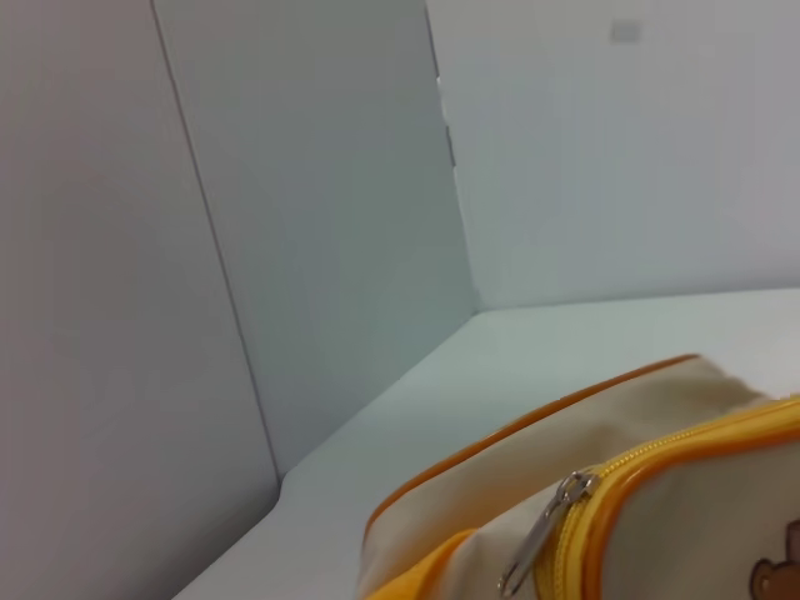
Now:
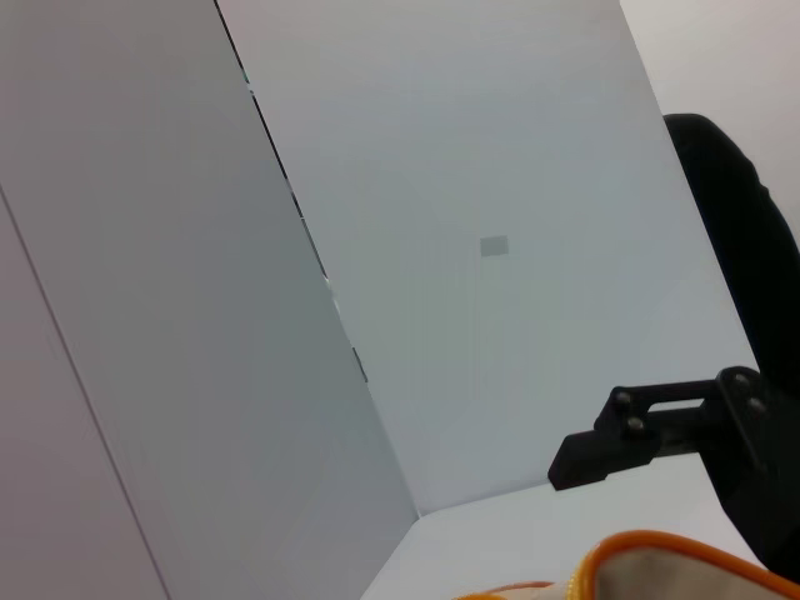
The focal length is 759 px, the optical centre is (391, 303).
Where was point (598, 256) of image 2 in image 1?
[740, 63]
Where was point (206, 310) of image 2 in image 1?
[305, 42]
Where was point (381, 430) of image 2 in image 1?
[459, 220]
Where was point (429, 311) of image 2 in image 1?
[535, 100]
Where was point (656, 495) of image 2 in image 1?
[737, 324]
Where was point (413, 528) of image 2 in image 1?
[472, 319]
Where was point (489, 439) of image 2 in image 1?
[569, 246]
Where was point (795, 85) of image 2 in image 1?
out of view
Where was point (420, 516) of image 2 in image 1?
[479, 312]
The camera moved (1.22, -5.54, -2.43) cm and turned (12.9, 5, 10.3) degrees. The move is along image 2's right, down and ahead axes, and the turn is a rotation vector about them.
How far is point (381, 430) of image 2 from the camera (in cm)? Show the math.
Same point in image 1: (459, 220)
Lens distortion: small
Without the rotation = (459, 220) rotated by (-12.9, -5, -10.3) degrees = (392, 386)
Shift in y = 386 − 430 = -44 px
Pixels from centre = 386 − 303 = 83 px
Depth = (focal length × move down − pixels from centre × move ahead) ÷ shift = (759 × (-5.54) − 83 × (-2.43)) ÷ (-44) = (-4204.86 − (-201.69)) ÷ (-44) = -4003.17 ÷ (-44) = 91.0 cm
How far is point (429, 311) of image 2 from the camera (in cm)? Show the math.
Same point in image 1: (535, 100)
Lens distortion: small
Without the rotation = (535, 100) rotated by (-12.9, -5, -10.3) degrees = (442, 261)
Shift in y = 261 − 311 = -50 px
Pixels from centre = 261 − 303 = -42 px
Depth = (focal length × move down − pixels from centre × move ahead) ÷ shift = (759 × (-5.54) − (-42) × (-2.43)) ÷ (-50) = (-4204.86 − 102.06) ÷ (-50) = -4306.92 ÷ (-50) = 86.1 cm
